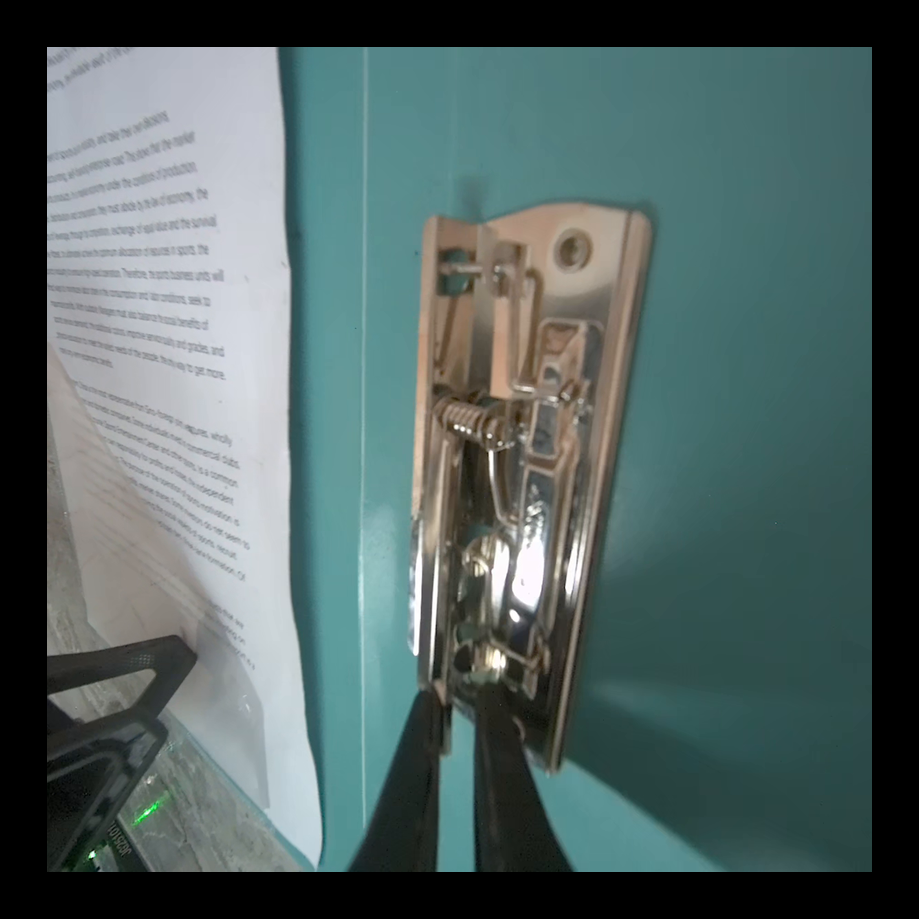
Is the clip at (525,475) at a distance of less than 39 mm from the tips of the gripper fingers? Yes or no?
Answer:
No
